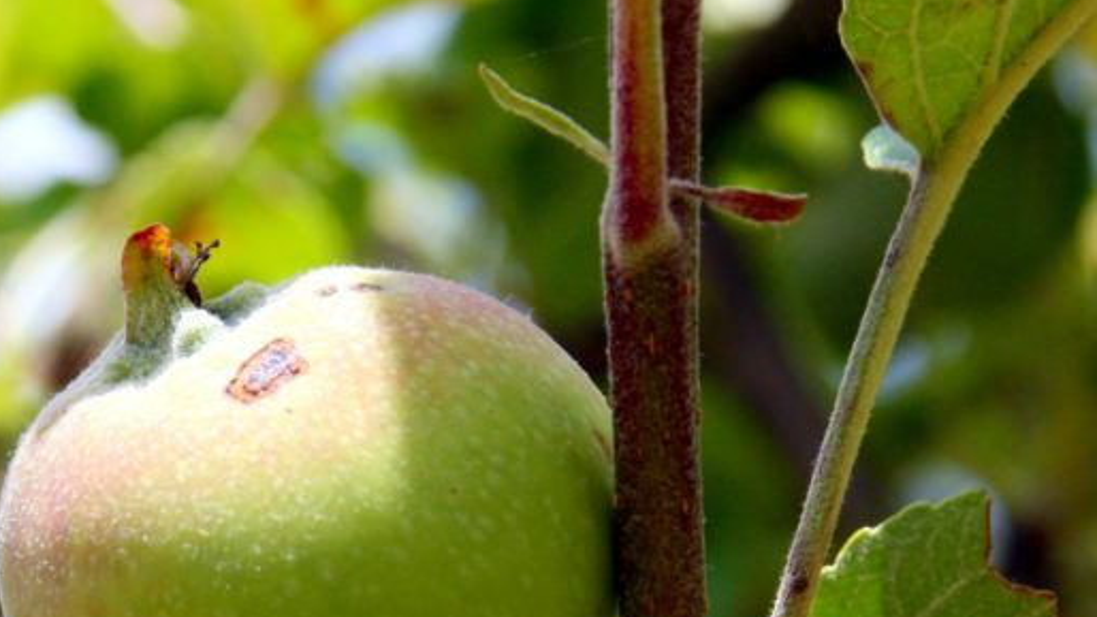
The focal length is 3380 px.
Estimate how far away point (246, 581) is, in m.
0.26
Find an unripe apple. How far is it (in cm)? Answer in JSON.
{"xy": [312, 539], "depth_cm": 25.6}
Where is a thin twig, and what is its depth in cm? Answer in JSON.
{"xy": [818, 534], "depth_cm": 26.8}
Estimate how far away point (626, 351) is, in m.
0.26
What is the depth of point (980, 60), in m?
0.29
